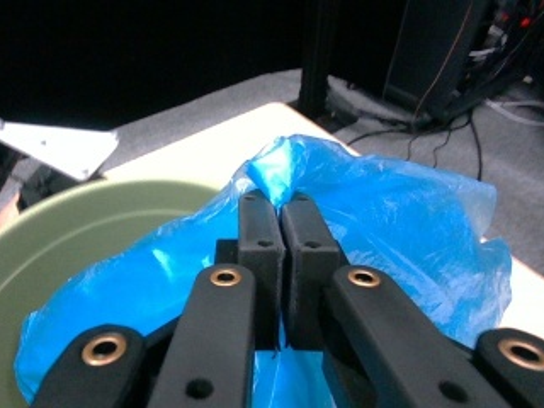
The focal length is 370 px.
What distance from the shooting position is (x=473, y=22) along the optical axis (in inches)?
51.95

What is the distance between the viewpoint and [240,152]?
589 mm

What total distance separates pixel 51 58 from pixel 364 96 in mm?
1337

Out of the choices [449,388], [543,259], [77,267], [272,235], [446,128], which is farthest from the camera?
[446,128]

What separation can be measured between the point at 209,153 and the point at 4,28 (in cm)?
90.5

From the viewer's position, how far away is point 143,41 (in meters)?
1.281

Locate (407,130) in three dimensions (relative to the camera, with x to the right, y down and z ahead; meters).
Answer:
(0.582, -0.322, 1.670)

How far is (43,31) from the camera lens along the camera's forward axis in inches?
41.92

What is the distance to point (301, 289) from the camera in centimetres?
7.9

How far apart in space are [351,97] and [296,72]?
286mm

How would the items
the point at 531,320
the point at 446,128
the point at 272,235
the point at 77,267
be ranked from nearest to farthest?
the point at 272,235 < the point at 77,267 < the point at 531,320 < the point at 446,128

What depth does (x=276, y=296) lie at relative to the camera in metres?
0.080

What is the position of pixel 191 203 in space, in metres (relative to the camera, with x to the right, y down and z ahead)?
(-0.057, -0.001, 0.255)

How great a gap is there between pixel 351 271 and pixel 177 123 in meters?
1.502

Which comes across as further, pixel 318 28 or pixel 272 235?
pixel 318 28

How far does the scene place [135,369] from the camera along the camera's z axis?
5.1 cm

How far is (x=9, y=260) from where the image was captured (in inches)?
8.63

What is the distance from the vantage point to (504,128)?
5.535 ft

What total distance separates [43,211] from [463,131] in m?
1.761

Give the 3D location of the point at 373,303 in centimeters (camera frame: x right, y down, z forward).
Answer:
(1.7, 1.7, 6.5)

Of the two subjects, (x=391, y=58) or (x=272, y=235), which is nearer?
(x=272, y=235)

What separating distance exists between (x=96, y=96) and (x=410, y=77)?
1247mm

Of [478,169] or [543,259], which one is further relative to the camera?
[478,169]
